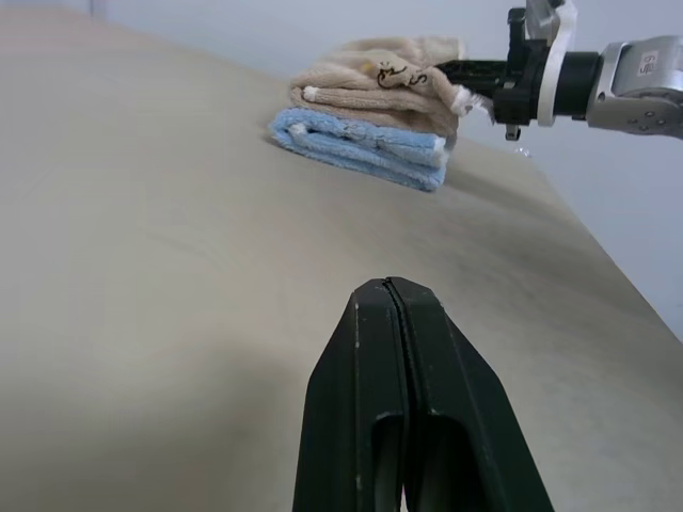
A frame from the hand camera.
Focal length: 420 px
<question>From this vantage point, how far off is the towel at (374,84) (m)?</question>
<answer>0.367 metres</answer>
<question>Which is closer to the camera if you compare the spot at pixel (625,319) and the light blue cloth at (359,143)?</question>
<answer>the spot at pixel (625,319)</answer>
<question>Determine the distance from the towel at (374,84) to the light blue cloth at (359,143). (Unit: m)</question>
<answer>0.052 metres</answer>
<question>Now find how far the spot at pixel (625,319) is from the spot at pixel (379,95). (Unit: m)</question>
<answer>0.256 metres</answer>
